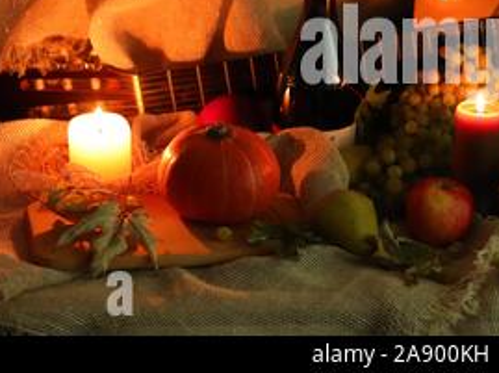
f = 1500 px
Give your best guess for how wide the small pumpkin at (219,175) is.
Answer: About 0.13 metres.
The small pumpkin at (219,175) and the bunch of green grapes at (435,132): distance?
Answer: Roughly 0.26 metres in a straight line.
